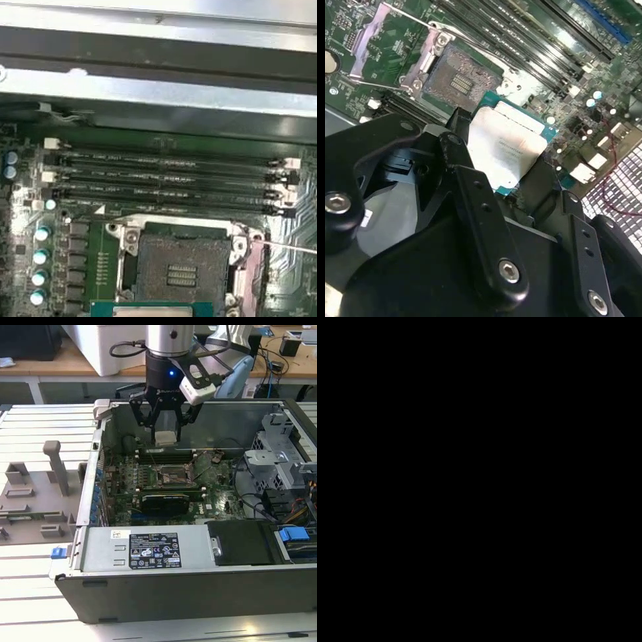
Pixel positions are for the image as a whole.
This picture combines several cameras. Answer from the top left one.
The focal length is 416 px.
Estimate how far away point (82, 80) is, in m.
0.119
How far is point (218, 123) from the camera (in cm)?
22.9
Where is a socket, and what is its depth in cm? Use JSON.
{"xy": [179, 269], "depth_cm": 27.0}
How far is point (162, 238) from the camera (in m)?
0.268
